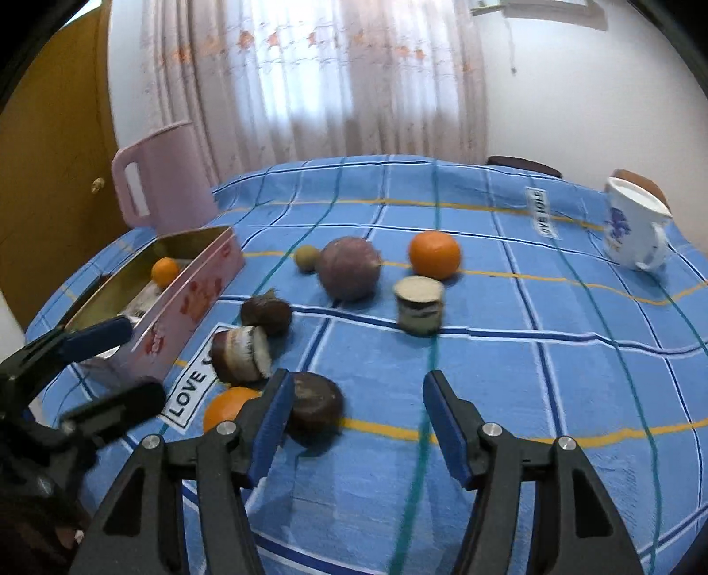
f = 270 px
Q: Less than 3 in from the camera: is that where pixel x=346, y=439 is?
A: no
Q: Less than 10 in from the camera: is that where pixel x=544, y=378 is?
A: yes
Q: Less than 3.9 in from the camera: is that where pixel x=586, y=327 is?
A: no
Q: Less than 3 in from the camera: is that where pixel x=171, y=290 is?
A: no
